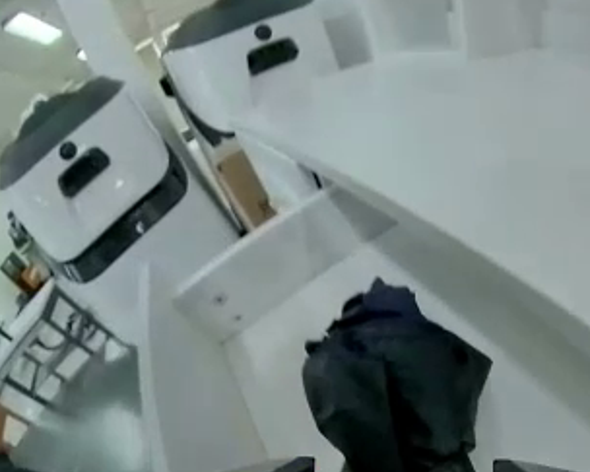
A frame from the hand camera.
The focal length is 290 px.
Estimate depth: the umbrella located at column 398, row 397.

0.130 meters

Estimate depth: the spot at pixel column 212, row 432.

0.184 meters

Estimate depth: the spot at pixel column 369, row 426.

0.121 meters

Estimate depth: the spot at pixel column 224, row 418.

0.211 meters

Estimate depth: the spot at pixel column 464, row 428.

0.114 meters

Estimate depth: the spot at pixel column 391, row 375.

0.136 meters

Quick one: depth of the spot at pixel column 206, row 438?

0.173 meters

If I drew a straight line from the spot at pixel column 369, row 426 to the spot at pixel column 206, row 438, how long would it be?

0.116 meters

